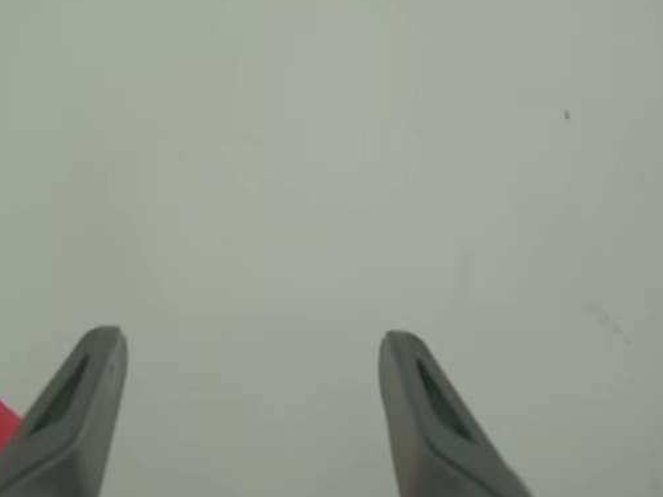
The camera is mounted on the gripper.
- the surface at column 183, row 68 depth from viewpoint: 54.6 centimeters.
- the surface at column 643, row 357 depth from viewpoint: 54.5 centimeters.
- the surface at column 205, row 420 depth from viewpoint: 60.8 centimeters.
